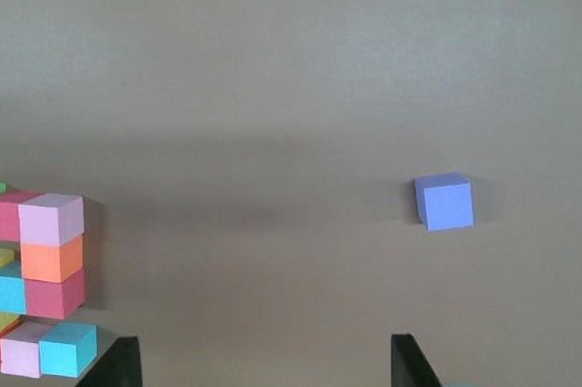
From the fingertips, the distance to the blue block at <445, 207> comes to 43.8 cm.
